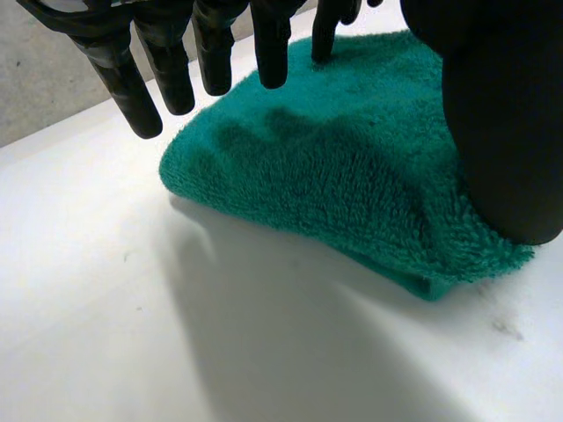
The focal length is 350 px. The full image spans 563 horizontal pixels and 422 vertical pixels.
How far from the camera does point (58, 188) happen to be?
13.38 inches

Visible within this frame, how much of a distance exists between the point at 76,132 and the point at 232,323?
437mm

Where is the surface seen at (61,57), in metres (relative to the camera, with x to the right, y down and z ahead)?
(-0.365, -0.259, 0.565)

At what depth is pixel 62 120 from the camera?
60.3 centimetres

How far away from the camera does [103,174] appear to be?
337mm

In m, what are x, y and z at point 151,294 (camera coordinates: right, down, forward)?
(-0.079, 0.049, 0.208)

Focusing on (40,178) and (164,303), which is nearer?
(164,303)

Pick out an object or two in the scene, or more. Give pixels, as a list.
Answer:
- towel (334, 176)

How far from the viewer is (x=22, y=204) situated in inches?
13.10

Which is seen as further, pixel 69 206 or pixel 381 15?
pixel 381 15

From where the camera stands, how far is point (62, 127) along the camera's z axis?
54.2 cm

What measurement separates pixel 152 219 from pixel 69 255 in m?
0.065

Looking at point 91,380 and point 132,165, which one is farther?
point 132,165

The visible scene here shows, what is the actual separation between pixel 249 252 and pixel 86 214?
16.0 cm

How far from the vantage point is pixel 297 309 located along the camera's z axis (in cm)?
18.6

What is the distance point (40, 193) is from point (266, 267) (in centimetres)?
27.0

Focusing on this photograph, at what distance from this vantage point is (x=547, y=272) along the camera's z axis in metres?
0.177

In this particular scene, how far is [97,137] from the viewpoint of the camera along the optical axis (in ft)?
1.418
